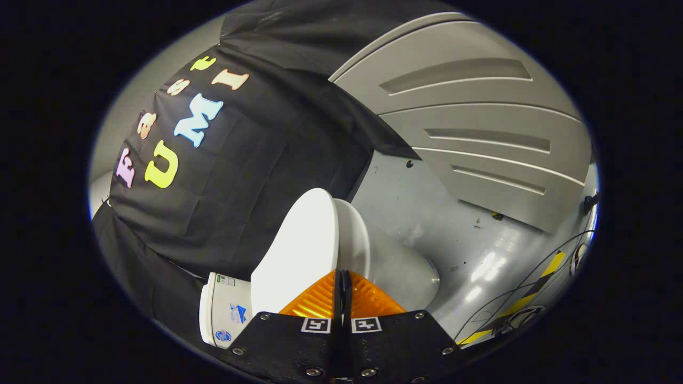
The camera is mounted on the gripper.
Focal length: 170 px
1. Which of the point at (469, 236) and the point at (378, 127) is at the greater distance from the camera?
A. the point at (469, 236)
B. the point at (378, 127)
B
2. Camera-to-point at (475, 259) range?
A. 18.8 centimeters
B. 53.4 centimeters
C. 26.6 centimeters
D. 37.7 centimeters
D
3. What is the distance between the camera and the point at (257, 232)?
A. 46.1 centimeters
B. 98.9 centimeters
B
4. Determine whether the point at (262, 244) or the point at (229, 156) is closer to the camera.
A. the point at (229, 156)
B. the point at (262, 244)
A
